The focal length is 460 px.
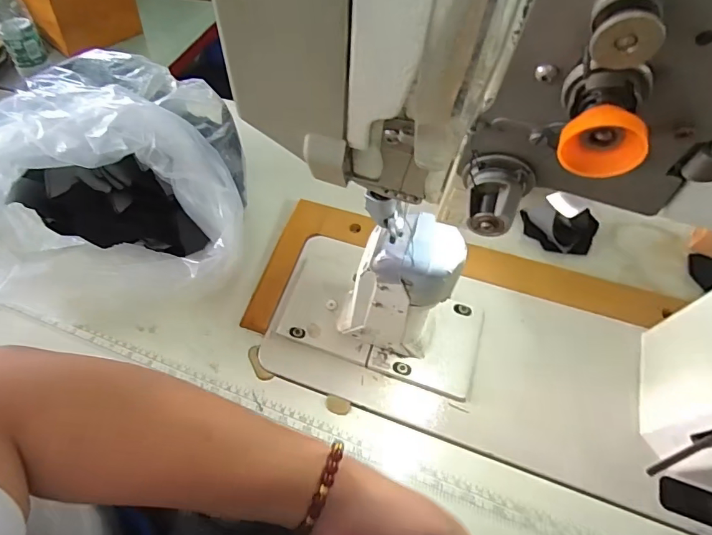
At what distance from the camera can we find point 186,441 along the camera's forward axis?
0.864 ft

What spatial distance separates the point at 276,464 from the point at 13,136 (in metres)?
0.400

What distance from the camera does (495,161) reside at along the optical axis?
0.685 ft

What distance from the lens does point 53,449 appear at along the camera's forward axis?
22.4cm

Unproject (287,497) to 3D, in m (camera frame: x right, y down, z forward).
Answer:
(-0.046, 0.146, 0.294)

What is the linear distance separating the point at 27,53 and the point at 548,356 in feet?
3.216

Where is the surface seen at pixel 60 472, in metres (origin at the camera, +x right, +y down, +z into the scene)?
(-0.159, 0.110, 0.227)

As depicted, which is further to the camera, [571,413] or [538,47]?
[571,413]

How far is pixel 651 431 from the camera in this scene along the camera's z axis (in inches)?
18.19

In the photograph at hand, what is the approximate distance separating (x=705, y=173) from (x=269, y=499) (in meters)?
0.274

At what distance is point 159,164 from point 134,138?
0.107 feet

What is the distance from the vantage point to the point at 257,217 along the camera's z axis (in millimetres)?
596

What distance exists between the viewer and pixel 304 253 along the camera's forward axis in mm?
545

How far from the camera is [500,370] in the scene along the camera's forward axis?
0.488m

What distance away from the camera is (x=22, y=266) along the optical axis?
1.384 ft

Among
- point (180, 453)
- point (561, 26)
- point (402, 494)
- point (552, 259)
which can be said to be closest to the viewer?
point (561, 26)

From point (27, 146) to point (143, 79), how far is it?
0.174 m

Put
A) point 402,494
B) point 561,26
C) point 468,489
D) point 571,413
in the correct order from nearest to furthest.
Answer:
point 561,26 → point 402,494 → point 468,489 → point 571,413

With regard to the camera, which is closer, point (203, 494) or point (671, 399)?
point (203, 494)

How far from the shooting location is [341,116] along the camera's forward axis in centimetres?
21.6

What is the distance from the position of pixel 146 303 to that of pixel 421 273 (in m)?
0.322

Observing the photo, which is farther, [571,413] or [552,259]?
[552,259]

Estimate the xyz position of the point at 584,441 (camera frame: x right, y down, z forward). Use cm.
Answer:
(20.2, 15.8, 46.7)
